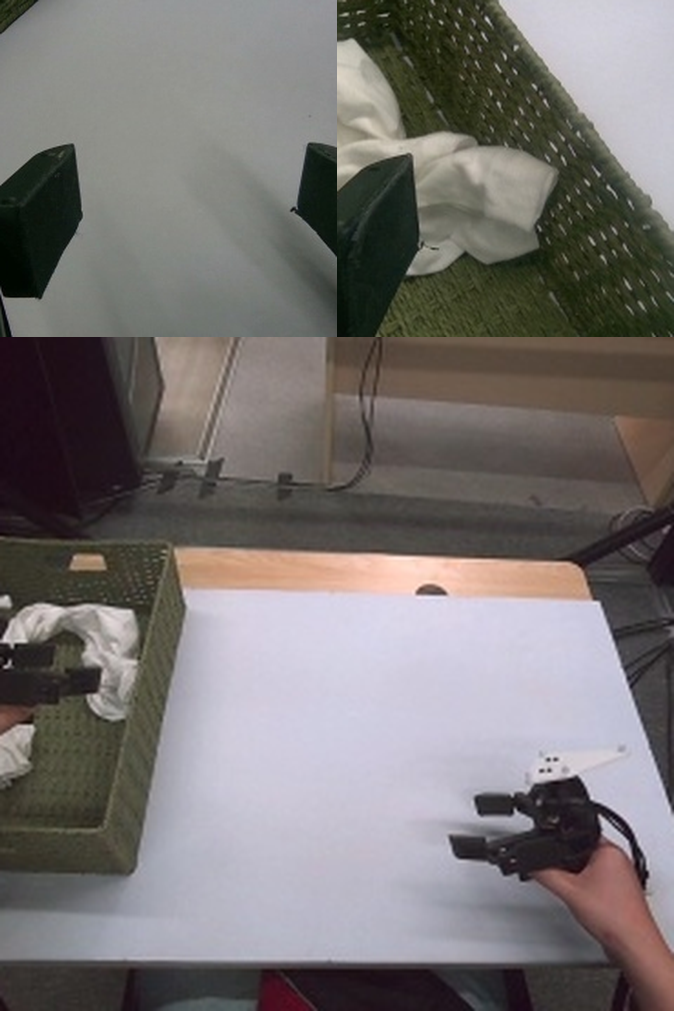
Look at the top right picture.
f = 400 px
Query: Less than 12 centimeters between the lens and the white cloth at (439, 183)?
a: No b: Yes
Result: a
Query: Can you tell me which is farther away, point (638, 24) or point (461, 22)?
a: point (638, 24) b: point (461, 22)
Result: a
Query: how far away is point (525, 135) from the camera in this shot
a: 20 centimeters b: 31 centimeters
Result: a
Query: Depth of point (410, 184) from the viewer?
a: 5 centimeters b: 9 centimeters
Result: b
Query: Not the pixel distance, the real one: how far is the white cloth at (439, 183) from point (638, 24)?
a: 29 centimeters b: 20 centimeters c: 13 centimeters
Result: a
